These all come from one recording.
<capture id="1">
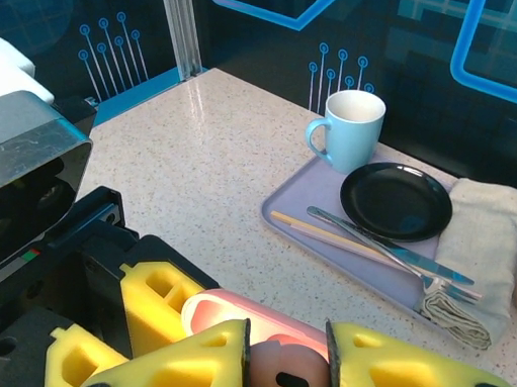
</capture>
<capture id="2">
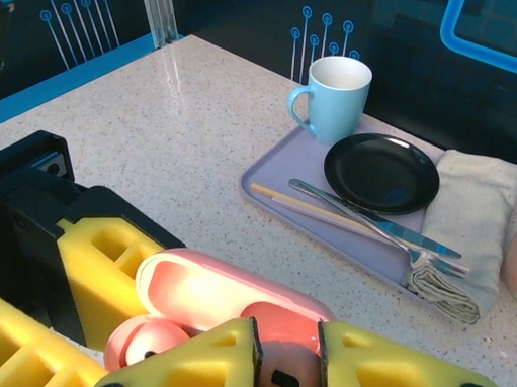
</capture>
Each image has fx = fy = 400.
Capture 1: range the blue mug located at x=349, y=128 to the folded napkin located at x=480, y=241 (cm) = 21.8
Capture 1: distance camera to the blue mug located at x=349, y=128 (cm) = 52.4
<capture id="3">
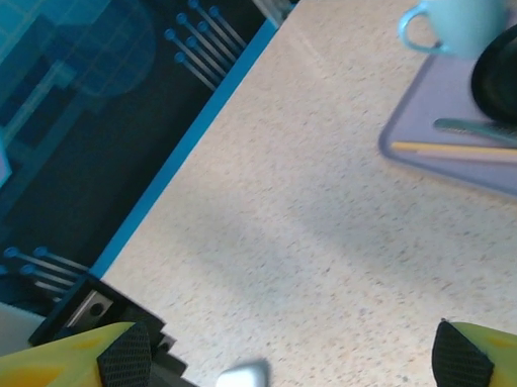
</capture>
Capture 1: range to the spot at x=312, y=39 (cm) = 64.7
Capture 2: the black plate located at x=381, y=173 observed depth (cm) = 51.7
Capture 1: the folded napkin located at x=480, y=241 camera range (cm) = 46.6
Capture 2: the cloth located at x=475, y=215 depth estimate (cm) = 45.1
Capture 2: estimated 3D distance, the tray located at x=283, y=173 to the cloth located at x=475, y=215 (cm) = 24.3
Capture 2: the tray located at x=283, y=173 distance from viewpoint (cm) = 53.3
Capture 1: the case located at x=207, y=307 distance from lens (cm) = 13.9
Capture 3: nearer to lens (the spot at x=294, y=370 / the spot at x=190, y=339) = spot at x=294, y=370
